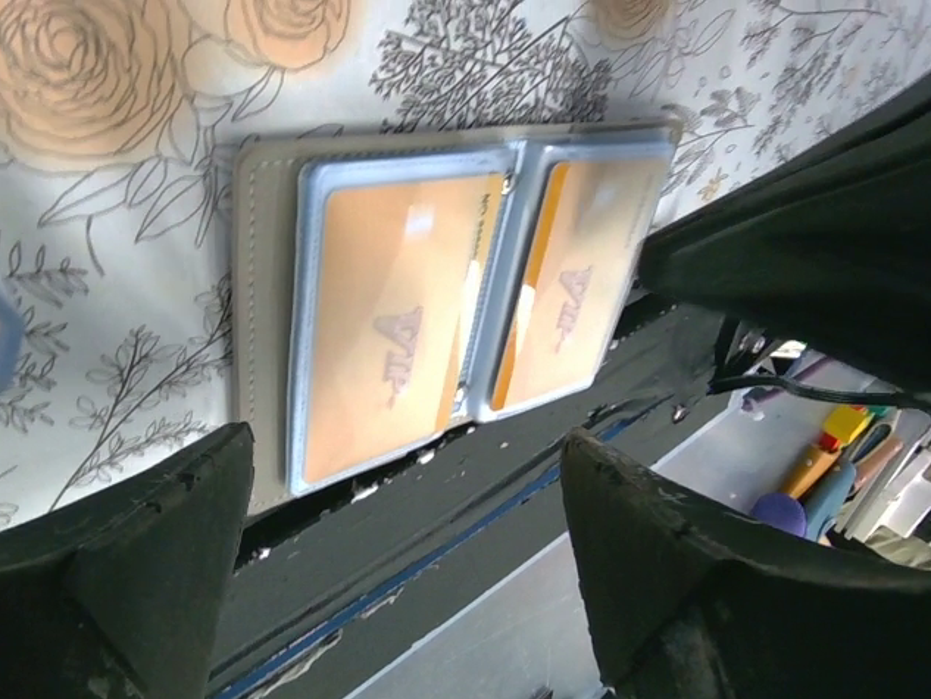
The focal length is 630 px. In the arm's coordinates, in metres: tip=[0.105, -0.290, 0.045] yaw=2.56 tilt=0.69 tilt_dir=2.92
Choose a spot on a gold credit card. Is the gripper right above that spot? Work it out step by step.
Gold credit card: at (409, 230)
Where the gripper would land: (341, 382)
Gap right in the image ≈ 0.021 m
Gap up in the image ≈ 0.038 m
Image right, in the arm's axes = (cos(yaw), sin(yaw)) = (cos(2.56), sin(2.56)) = (-0.836, 0.549)
Image up, in the arm's axes = (-sin(yaw), cos(yaw)) = (-0.549, -0.836)
Move = gap right · image right + gap up · image up = 0.021 · (-0.836, 0.549) + 0.038 · (-0.549, -0.836) = (-0.038, -0.020) m
Goal = tip + move = (0.105, -0.290) + (-0.038, -0.020) = (0.067, -0.310) m
Length of the move = √((-0.038)² + (-0.020)²) = 0.043 m
Lined up (within 0.02 m)? 0.043 ≥ 0.02, so no
